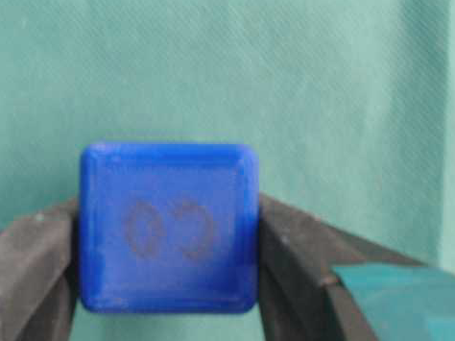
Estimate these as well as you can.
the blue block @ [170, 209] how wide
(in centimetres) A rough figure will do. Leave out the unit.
4
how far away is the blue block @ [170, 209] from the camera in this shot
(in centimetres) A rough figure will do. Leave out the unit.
13
